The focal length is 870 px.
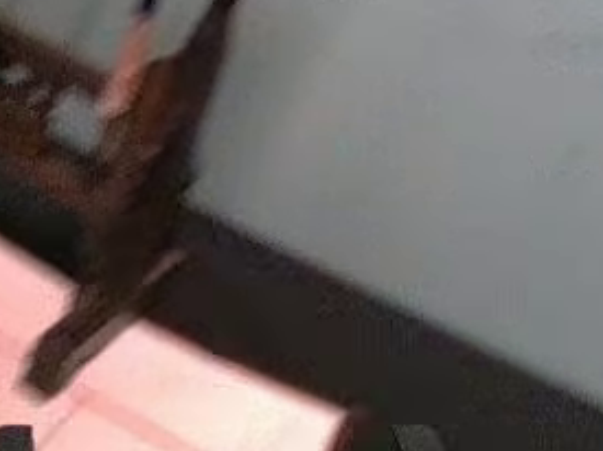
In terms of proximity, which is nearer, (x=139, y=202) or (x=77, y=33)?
(x=139, y=202)

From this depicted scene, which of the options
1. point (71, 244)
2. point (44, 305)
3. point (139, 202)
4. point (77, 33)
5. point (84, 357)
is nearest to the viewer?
point (139, 202)

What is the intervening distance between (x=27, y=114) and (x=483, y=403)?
9.44 inches

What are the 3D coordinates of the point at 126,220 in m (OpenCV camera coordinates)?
(-0.062, -0.002, 0.300)

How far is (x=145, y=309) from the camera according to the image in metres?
0.372

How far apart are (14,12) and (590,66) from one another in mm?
293

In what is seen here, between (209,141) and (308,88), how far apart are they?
0.200 ft

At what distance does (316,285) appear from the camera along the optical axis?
0.442 m

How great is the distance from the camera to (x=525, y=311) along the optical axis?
17.52 inches

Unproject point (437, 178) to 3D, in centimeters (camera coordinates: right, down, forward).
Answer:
(6.4, -2.3, 43.1)

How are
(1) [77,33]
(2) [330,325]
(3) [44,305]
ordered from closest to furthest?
1. (3) [44,305]
2. (2) [330,325]
3. (1) [77,33]

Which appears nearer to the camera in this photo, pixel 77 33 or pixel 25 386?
pixel 25 386

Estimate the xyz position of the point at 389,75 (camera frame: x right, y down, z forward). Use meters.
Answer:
(0.041, -0.072, 0.417)

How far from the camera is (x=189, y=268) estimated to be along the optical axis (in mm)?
413

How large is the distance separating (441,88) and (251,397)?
0.556ft

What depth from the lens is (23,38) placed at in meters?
0.316

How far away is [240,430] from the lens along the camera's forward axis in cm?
33.6

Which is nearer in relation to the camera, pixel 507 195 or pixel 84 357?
pixel 84 357

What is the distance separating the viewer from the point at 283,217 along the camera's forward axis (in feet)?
1.502

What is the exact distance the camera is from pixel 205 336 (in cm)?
37.5

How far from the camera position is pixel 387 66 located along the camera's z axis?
416 mm

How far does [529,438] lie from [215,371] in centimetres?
14.5

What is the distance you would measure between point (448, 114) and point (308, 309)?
113mm
